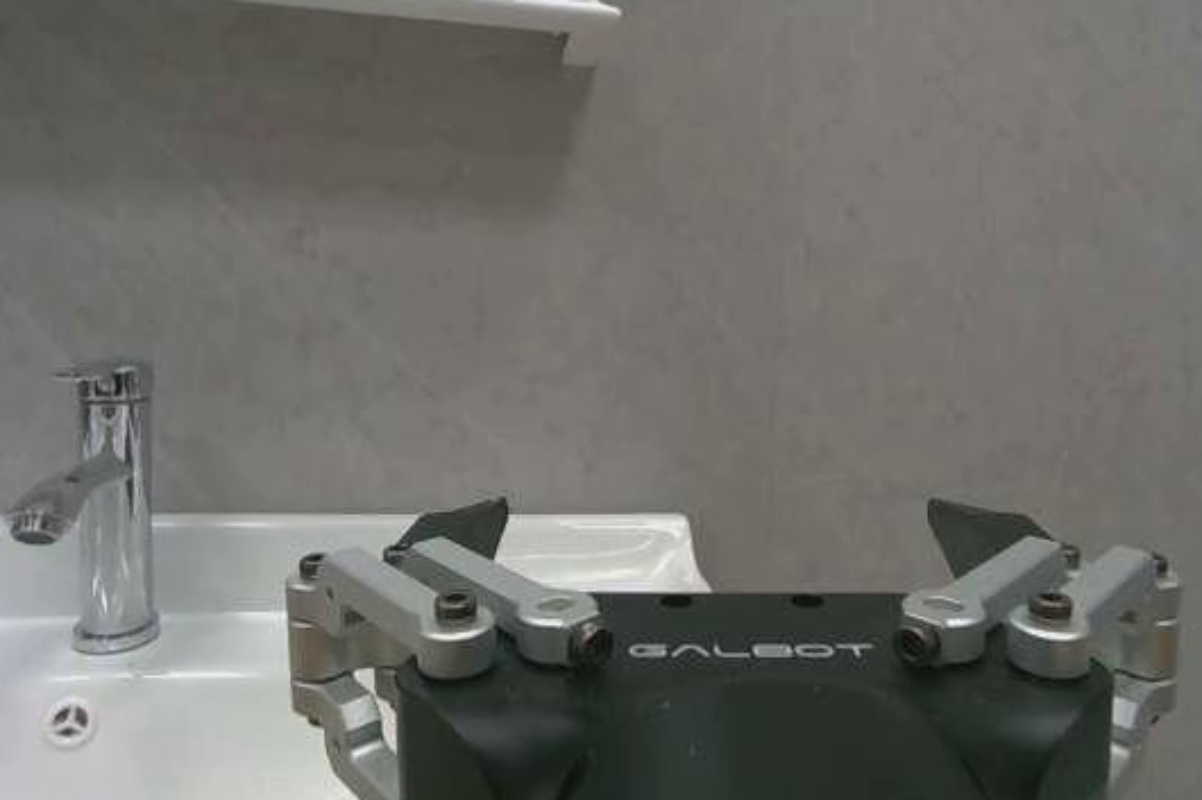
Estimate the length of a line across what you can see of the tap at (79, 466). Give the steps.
Physical size ≈ 19.4 cm
Edges: (77, 366), (83, 651)
Apparent size = √((83 − 77)² + (651 − 366)²) = 285 px
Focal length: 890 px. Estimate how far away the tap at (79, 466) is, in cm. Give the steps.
Depth = focal length × physical size ÷ apparent size = 890 × 19.4 ÷ 285 = 60.6 cm
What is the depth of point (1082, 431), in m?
0.828
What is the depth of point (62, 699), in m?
0.542
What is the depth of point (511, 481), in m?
0.720
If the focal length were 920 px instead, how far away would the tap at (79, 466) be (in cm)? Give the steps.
Depth = focal length × physical size ÷ apparent size = 920 × 19.4 ÷ 285 = 62.6 cm
